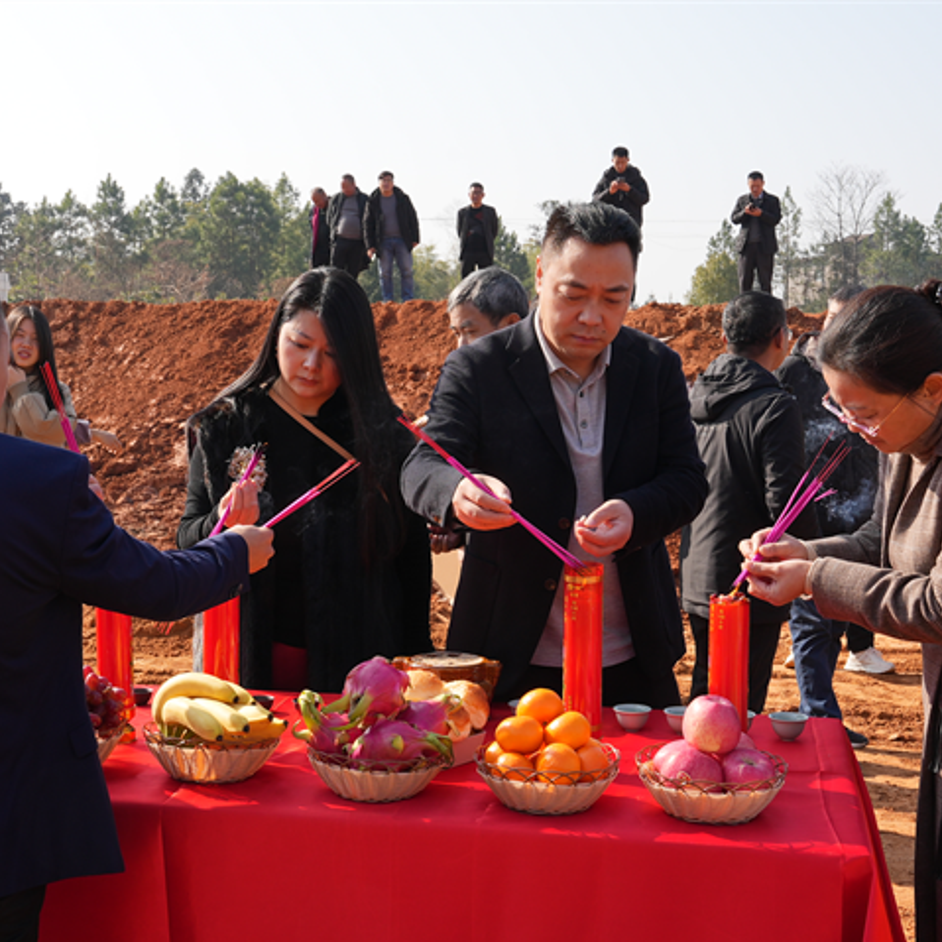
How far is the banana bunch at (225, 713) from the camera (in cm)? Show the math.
Edges: (151, 706), (284, 722)
Physical span ≈ 25.5 cm
Span in pixels = √((284 − 151)² + (722 − 706)²) = 134 px
Focal length ≈ 1090 px
Distance = focal length × physical span ÷ span in pixels = 1090 × 25.5 ÷ 134 = 207.4 cm
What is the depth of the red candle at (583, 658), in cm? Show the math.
Edges: (590, 561), (590, 730)
Physical span ≈ 34.4 cm
Span in pixels = 730 − 561 = 169 px
Distance = focal length × physical span ÷ span in pixels = 1090 × 34.4 ÷ 169 = 221.9 cm
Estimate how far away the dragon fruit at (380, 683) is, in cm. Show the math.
Edges: (343, 686), (408, 685)
Physical span ≈ 11.5 cm
Span in pixels = √((408 − 343)² + (686 − 685)²) = 65 px
Distance = focal length × physical span ÷ span in pixels = 1090 × 11.5 ÷ 65 = 192.8 cm
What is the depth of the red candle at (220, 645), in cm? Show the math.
Edges: (232, 598), (232, 682)
Physical span ≈ 18.9 cm
Span in pixels = 682 − 598 = 84 px
Distance = focal length × physical span ÷ span in pixels = 1090 × 18.9 ÷ 84 = 245.2 cm
